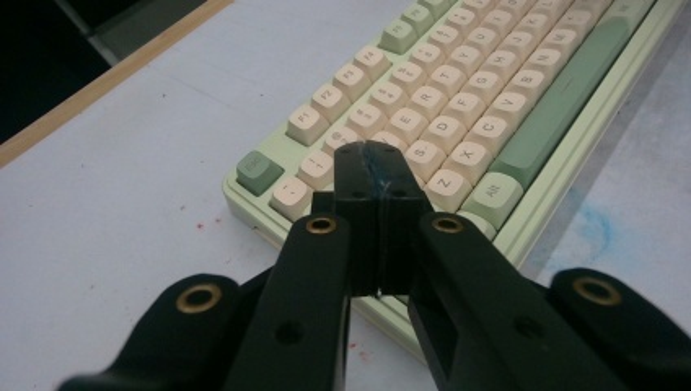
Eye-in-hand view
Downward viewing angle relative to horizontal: 52°
